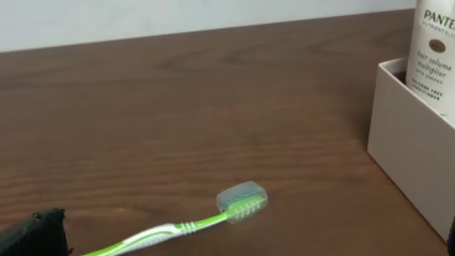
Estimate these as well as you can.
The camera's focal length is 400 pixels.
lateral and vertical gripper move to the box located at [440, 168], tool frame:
5.0 inches to the right; 3.8 inches down
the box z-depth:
10.5 inches
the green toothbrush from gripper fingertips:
9.0 inches
